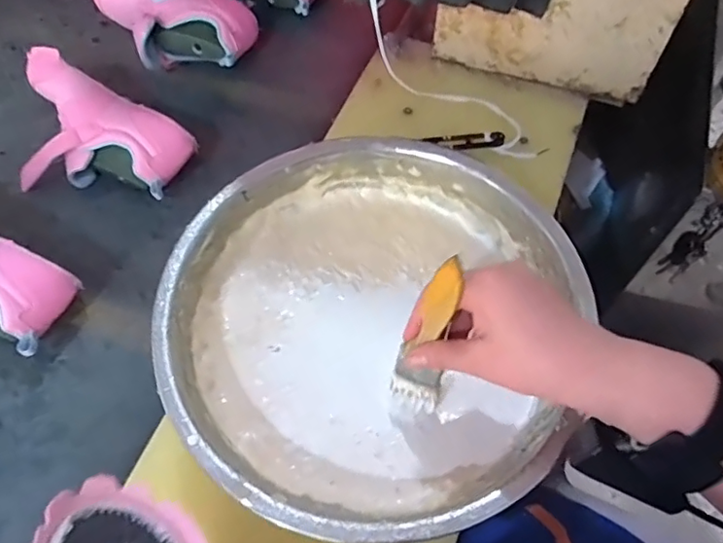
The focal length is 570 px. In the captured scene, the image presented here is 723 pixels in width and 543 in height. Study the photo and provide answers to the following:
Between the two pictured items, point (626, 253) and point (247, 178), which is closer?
point (247, 178)

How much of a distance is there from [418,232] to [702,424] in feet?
0.987

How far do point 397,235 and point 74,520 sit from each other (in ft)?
1.128

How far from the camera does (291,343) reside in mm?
485

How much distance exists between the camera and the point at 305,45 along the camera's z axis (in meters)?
0.822

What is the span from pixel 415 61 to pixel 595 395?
52.7 centimetres

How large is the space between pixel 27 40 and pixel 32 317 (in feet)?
1.683

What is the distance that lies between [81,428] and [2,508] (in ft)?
0.288

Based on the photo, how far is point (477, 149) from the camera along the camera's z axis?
64.4 cm

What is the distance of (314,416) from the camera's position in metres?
0.454

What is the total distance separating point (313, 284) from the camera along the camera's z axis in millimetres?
515

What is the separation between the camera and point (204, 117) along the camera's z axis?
0.742 meters

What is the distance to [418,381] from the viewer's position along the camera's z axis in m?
0.427

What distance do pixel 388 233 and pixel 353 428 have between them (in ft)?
0.620

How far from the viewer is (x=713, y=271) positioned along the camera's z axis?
1016 mm

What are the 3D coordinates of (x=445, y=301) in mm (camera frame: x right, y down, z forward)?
(54, 19, 362)

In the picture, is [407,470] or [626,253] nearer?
[407,470]

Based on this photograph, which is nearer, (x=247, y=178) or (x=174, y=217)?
(x=247, y=178)

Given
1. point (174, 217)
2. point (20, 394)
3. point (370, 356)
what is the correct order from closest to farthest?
point (370, 356) → point (20, 394) → point (174, 217)

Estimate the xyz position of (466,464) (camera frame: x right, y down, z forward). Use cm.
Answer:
(8.1, 14.9, 43.8)

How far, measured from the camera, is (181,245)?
1.561 ft

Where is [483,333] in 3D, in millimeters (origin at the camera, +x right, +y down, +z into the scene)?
(76, 39, 355)

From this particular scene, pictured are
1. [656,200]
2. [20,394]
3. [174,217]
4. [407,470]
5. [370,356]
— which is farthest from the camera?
[656,200]
